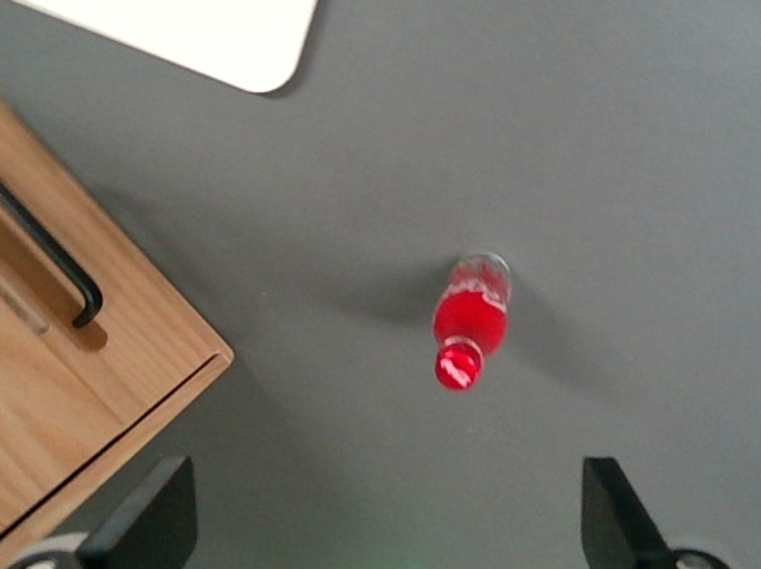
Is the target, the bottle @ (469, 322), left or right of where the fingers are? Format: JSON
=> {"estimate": "right"}
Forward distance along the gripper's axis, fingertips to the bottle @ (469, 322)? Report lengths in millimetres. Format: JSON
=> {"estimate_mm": 294}
